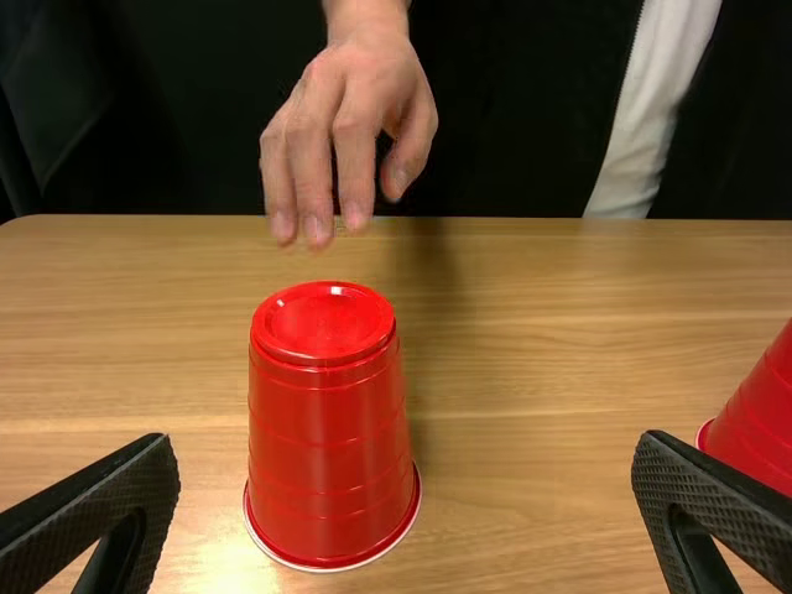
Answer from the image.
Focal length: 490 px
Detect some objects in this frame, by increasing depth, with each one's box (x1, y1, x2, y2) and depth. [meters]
red plastic cup: [244, 281, 421, 572]; 0.203 m
red plastic cup: [695, 322, 792, 497]; 0.258 m

